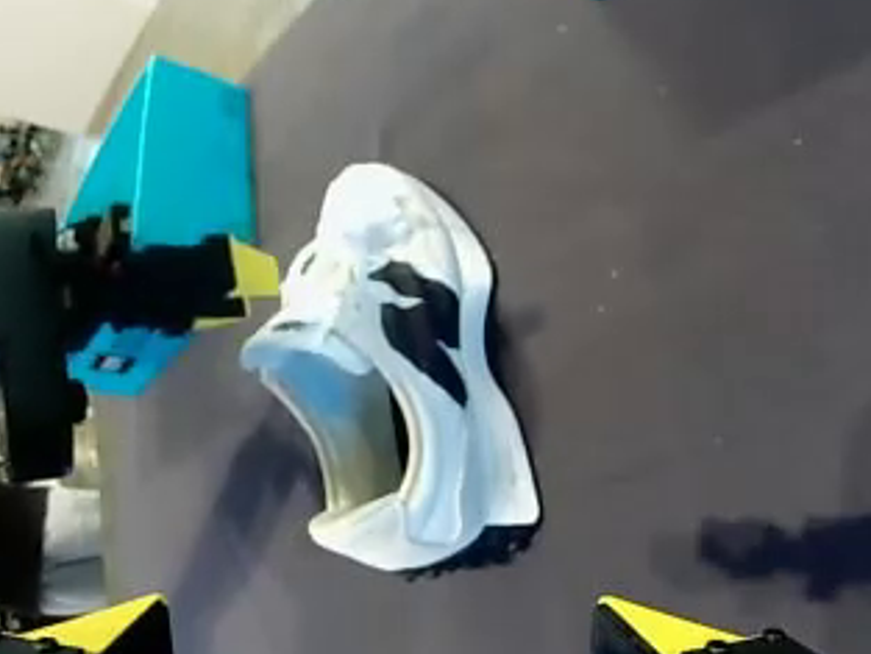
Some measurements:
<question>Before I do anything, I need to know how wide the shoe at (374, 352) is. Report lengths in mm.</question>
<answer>127 mm wide.</answer>
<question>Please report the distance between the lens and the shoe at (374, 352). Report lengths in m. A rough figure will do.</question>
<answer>Looks like 0.30 m.</answer>
